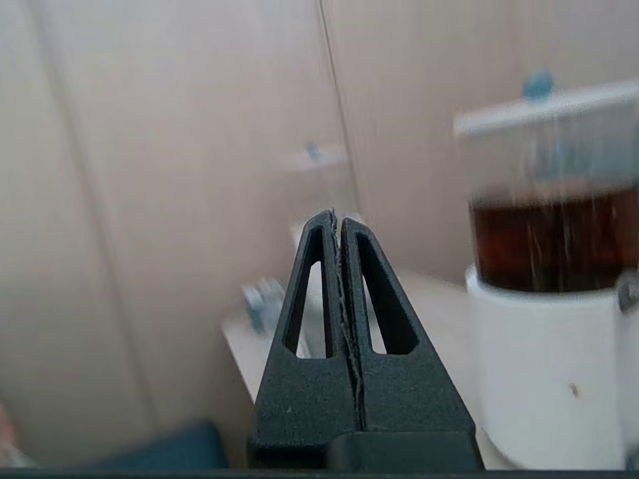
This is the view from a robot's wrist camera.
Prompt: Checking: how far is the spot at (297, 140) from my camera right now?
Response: Maybe 142 cm.

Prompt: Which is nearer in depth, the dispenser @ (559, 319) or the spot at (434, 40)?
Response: The dispenser @ (559, 319) is in front.

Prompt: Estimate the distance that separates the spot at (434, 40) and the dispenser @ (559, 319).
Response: Around 139 cm.

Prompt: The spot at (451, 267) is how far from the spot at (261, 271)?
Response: 75 cm

